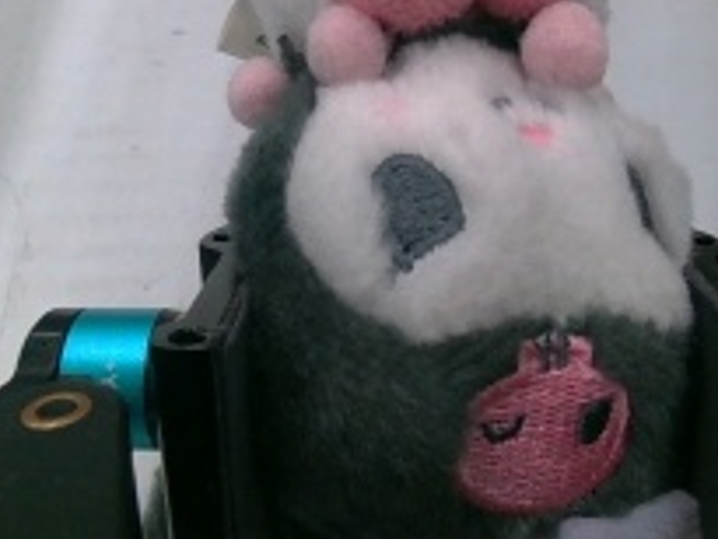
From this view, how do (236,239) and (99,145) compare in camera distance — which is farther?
(99,145)

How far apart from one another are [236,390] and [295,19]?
0.04 metres

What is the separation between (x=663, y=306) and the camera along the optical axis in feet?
0.22

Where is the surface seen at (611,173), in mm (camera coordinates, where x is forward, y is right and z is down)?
(67, 23, -9)

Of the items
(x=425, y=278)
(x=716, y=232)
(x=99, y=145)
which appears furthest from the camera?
(x=99, y=145)

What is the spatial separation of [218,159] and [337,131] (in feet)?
0.64

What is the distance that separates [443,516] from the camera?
0.06 metres

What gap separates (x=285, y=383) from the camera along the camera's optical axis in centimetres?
6.9

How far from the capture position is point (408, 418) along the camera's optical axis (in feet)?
0.20

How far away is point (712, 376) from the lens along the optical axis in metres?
0.07

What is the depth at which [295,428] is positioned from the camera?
69mm

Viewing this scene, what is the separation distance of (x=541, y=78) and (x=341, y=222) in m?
0.02

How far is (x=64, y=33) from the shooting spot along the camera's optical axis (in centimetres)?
27.7

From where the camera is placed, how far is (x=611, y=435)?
0.06 m

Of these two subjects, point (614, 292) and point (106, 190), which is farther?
point (106, 190)

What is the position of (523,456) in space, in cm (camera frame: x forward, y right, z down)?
(6.3, 1.4, 1.5)

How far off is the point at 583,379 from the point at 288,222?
1.11 inches

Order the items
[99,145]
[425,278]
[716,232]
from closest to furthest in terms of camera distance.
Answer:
[425,278], [716,232], [99,145]

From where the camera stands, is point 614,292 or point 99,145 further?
point 99,145

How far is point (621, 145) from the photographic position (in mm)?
70

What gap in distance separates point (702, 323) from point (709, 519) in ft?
0.06

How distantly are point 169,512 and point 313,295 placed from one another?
25 millimetres

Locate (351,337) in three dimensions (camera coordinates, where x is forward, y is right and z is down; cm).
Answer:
(6.3, 0.0, 0.6)
